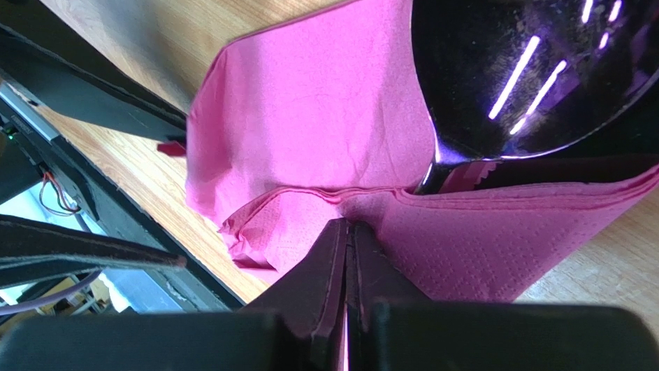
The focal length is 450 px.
### How much distance separates the camera from the paper napkin @ 325,116 (cm)?
12.4 cm

### Along the viewing direction, how far away is the surface at 325,194 (cm)?
14.2 cm

### Find the real distance, not the image one, between the surface at 531,170 and the paper napkin @ 325,116. Report lengths in cm.
5.7 cm

### Compared with the surface at 117,205, is the surface at 479,192 closer to the camera?
yes

### I'm trying to figure out how much farther back the surface at 163,52 is than the surface at 531,170. Any idea (cm)?
8.6 cm

### Distance, the surface at 376,110 to the surface at 325,194 (cm)?
4.1 cm

### What depth would a depth sensor at the camera report for the surface at 658,285 (cm)?
8.8 cm

